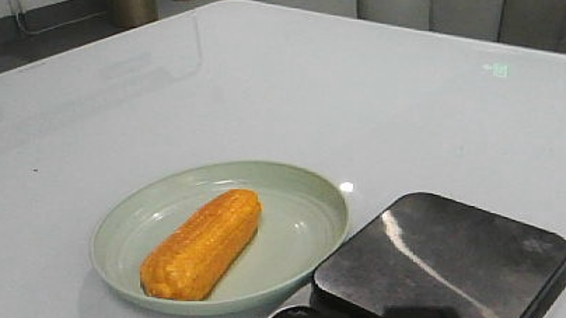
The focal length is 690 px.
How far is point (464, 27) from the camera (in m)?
1.271
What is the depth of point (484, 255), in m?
0.467
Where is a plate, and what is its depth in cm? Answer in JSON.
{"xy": [304, 220], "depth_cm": 56.9}
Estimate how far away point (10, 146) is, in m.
0.735
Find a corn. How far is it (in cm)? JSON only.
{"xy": [182, 269], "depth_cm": 46.4}
